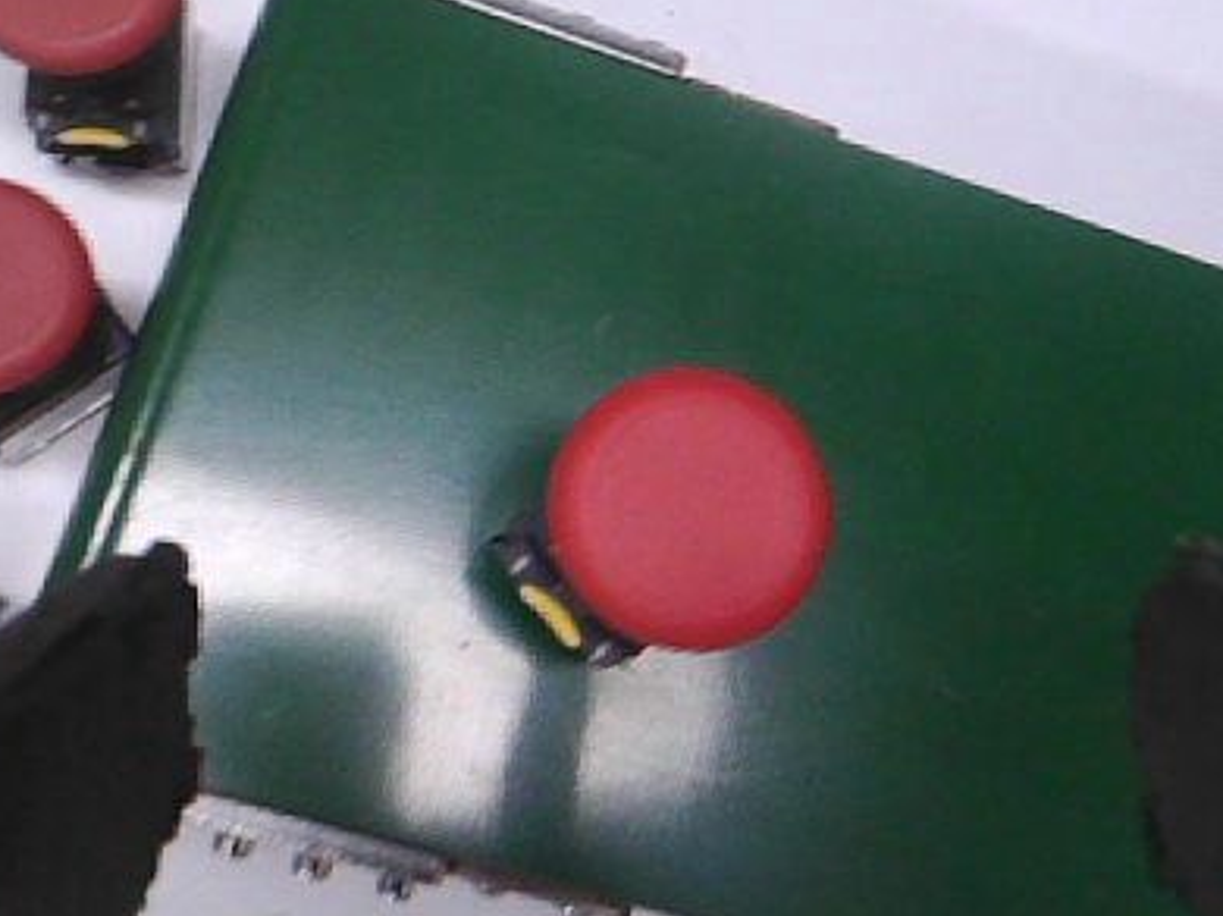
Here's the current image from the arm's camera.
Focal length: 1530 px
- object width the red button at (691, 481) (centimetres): 3.8
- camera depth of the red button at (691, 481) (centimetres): 20.6
